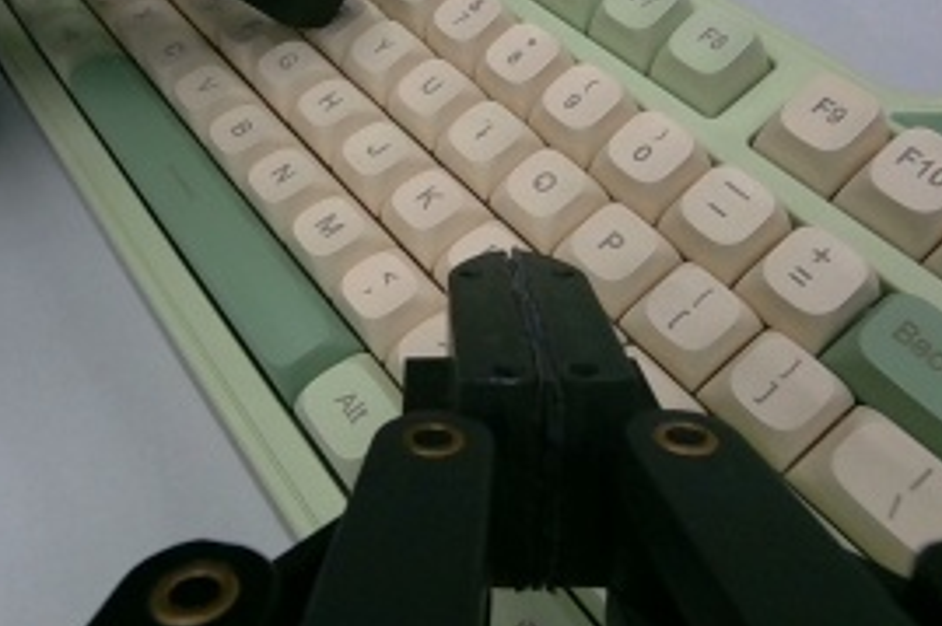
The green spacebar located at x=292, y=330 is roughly 0.017 m across.
